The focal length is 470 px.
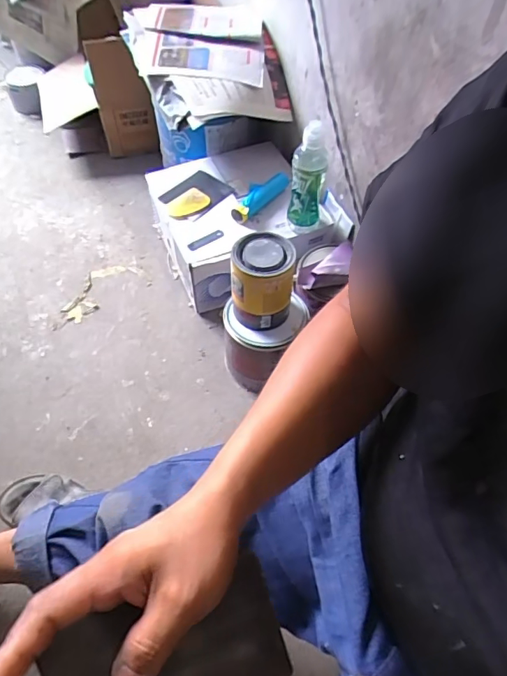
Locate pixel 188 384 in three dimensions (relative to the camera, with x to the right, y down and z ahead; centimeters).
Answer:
(-13.6, 9.8, 99.4)

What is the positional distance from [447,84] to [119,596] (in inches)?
29.56

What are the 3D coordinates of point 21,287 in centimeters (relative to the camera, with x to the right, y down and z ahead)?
(-56.0, -12.2, 113.8)

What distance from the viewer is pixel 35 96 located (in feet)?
5.02

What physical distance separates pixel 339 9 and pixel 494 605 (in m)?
0.93

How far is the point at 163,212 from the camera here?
1.06 metres

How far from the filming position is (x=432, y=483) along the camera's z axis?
277mm

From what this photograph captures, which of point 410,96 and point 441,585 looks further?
point 410,96

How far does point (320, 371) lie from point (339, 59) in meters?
0.78

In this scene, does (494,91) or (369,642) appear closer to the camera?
(494,91)

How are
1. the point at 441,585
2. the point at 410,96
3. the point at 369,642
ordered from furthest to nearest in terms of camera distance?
the point at 410,96 > the point at 369,642 > the point at 441,585

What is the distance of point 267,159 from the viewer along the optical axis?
1211mm

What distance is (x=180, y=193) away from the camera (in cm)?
107.7

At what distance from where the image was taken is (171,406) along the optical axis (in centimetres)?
96.2

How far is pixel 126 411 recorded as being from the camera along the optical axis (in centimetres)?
95.3

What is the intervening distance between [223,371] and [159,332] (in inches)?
7.02

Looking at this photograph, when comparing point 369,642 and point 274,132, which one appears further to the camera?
point 274,132

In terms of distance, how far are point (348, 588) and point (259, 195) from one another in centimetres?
82.3

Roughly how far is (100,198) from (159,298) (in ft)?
1.42

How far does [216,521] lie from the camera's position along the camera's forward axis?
0.921 feet

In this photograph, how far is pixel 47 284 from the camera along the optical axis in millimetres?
1143

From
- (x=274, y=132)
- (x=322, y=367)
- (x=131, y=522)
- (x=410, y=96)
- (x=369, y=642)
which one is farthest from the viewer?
(x=274, y=132)

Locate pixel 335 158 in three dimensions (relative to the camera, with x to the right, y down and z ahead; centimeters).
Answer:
(17.9, -39.2, 102.8)
